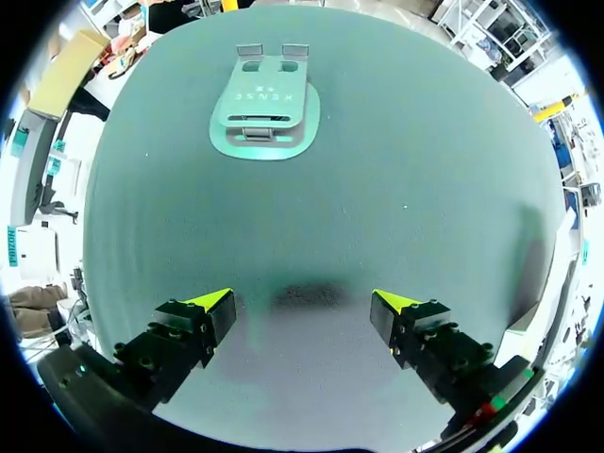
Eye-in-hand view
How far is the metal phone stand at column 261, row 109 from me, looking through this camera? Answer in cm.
~11.5 cm
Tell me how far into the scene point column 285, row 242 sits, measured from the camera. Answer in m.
~0.127 m
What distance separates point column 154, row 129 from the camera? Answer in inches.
~5.0 in
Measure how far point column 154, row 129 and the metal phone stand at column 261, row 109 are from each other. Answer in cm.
~10.6 cm
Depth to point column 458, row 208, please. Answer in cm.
~13.9 cm
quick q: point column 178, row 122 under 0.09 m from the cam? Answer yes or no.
no
